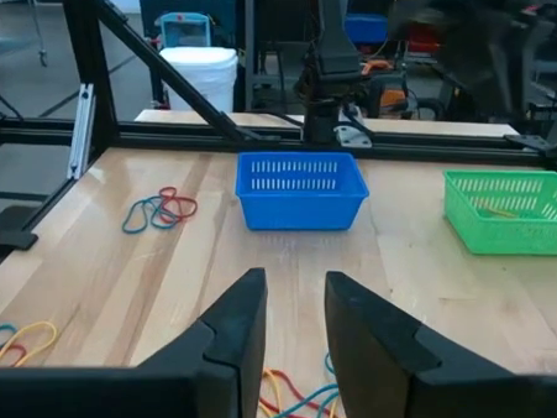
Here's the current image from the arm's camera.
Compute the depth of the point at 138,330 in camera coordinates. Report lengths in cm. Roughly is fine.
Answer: The camera is 35 cm from the point at 138,330.
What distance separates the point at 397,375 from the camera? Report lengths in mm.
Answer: I'd estimate 64 mm.
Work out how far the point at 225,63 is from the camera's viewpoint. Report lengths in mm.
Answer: About 2183 mm from the camera.
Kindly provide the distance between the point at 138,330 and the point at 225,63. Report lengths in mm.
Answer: Roughly 2046 mm in a straight line.
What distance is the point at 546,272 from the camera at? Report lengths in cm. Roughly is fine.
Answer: Its depth is about 45 cm.
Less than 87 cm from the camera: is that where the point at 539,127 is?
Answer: no
